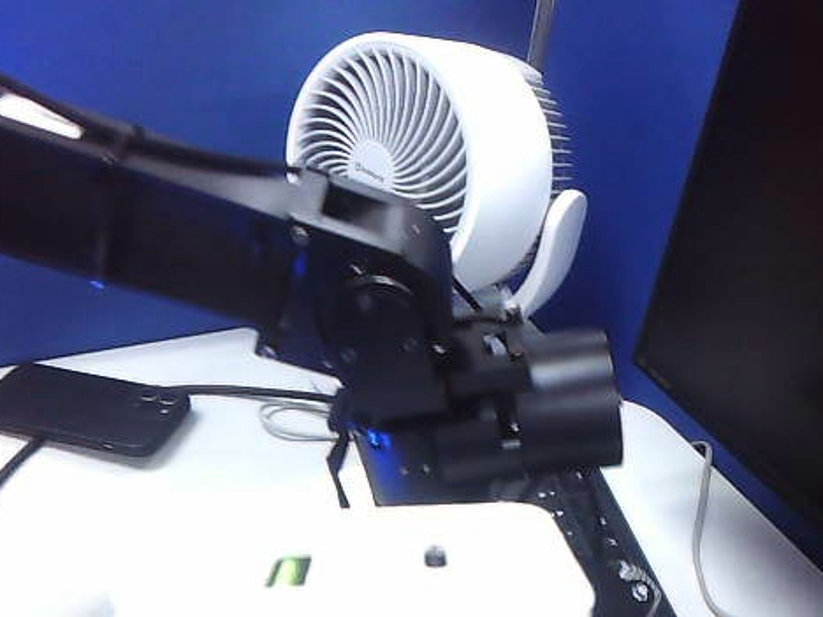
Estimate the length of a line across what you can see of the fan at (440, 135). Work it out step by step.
Real span ≈ 24.0 cm
Opposite edges: (327, 55), (579, 234)
Span in the image = √((579 − 327)² + (234 − 55)²) = 309 px
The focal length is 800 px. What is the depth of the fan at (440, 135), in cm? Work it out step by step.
Distance from the camera = focal length × real span / span in the image = 800 × 24.0 / 309 = 62.1 cm
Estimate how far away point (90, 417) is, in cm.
67.1
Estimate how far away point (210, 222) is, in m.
0.280
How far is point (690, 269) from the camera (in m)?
0.477
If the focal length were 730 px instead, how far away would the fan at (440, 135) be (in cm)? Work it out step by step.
Distance from the camera = focal length × real span / span in the image = 730 × 24.0 / 309 = 56.7 cm
